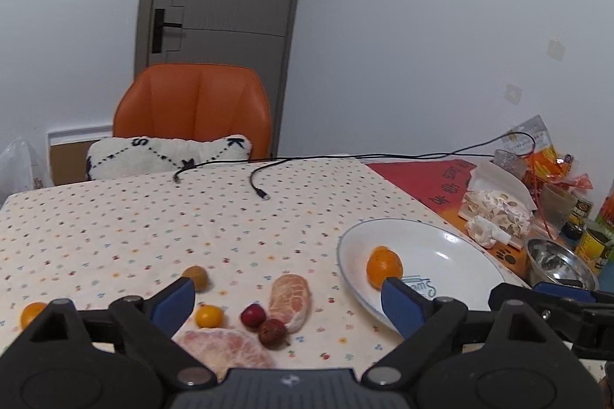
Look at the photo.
i wonder if the brownish fruit at (272, 331) is wider than 10 mm
True or false?
True
Compare the depth of the plate and the brownish fruit at (272, 331). Which is farther?
plate
